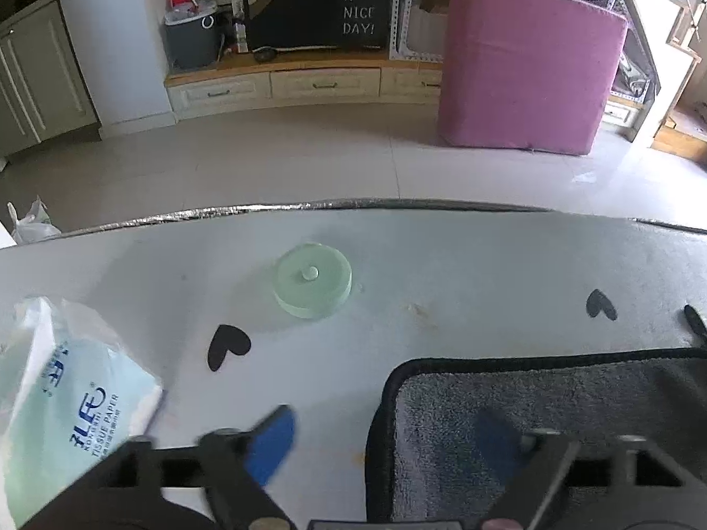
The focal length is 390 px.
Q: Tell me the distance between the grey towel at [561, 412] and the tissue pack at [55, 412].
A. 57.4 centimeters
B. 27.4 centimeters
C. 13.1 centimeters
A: B
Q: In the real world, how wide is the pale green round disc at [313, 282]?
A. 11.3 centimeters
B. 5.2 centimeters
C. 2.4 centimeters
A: B
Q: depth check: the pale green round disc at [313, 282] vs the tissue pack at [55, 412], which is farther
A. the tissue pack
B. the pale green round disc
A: B
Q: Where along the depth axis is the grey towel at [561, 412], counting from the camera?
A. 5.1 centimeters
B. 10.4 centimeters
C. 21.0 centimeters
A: C
